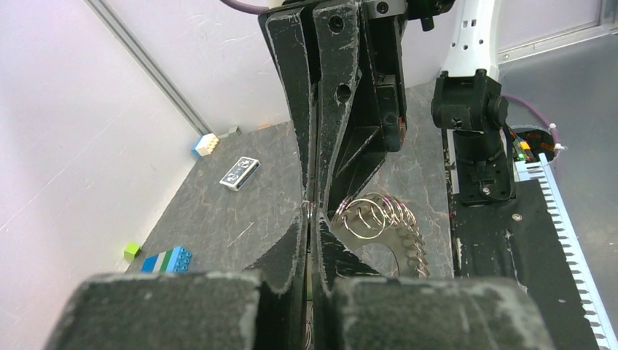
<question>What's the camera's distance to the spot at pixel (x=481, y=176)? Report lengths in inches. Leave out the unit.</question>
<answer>17.9</answer>
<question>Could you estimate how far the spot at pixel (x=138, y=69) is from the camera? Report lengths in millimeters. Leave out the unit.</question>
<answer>864</answer>
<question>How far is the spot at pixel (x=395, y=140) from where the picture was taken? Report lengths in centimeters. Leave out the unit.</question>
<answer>20.2</answer>
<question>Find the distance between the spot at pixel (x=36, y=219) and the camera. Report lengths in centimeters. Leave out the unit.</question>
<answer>61.7</answer>
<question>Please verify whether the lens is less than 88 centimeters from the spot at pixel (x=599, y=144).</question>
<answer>yes</answer>
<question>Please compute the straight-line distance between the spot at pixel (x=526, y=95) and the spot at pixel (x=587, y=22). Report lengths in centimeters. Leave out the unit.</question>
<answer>21.3</answer>
